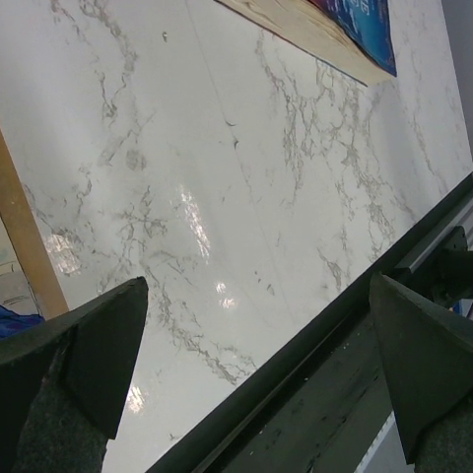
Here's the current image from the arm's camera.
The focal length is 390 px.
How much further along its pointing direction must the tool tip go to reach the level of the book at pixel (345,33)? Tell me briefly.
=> Approximately 25.6 cm.
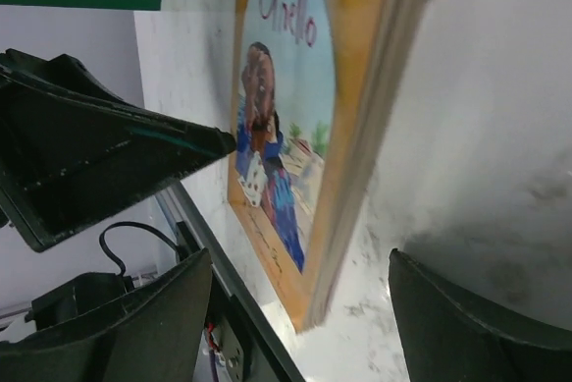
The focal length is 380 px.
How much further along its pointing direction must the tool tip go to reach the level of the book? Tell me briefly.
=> Approximately 6.4 cm.
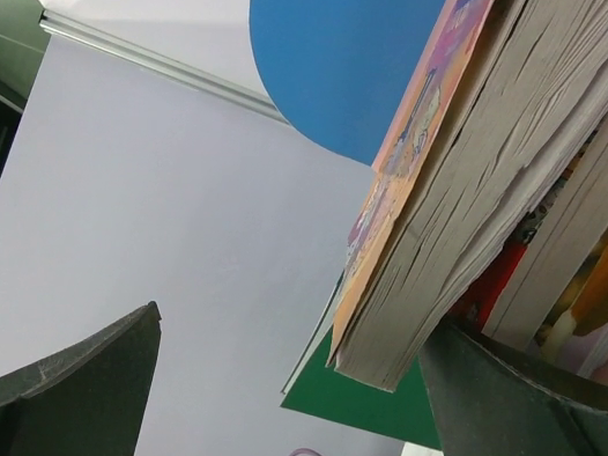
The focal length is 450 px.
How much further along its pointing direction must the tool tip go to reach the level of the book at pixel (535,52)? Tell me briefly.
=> Approximately 1.1 cm.
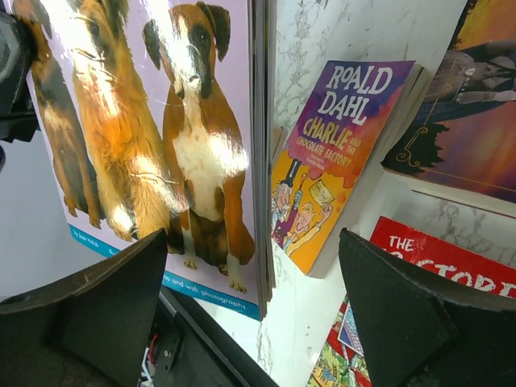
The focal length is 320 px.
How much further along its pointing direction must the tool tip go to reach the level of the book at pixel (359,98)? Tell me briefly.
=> Approximately 16.8 cm.
